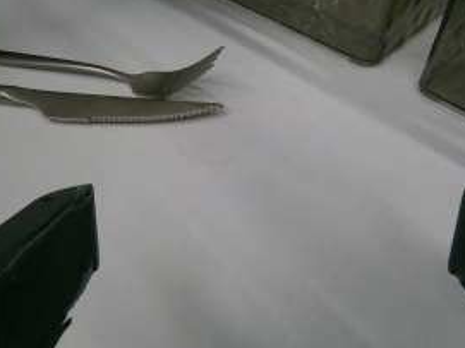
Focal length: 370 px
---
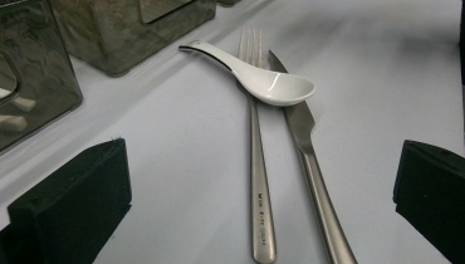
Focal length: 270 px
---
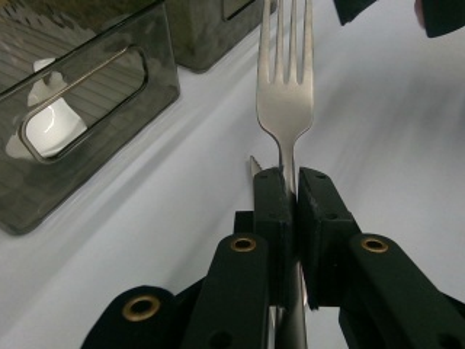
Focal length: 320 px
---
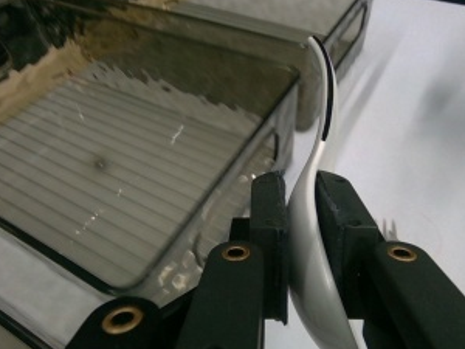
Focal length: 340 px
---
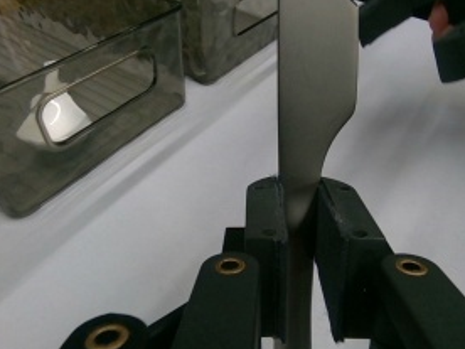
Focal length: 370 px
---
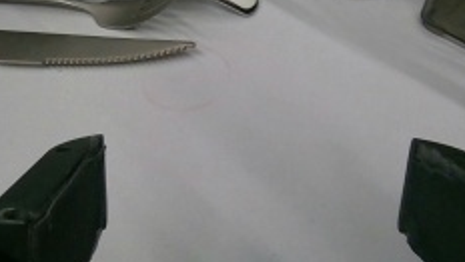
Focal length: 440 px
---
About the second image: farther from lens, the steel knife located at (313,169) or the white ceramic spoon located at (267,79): The white ceramic spoon.
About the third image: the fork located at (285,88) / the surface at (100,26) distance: 20.5 cm.
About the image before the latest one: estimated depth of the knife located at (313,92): 8.7 cm.
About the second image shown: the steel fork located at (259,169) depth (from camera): 17.5 cm.
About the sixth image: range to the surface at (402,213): 10.0 cm.
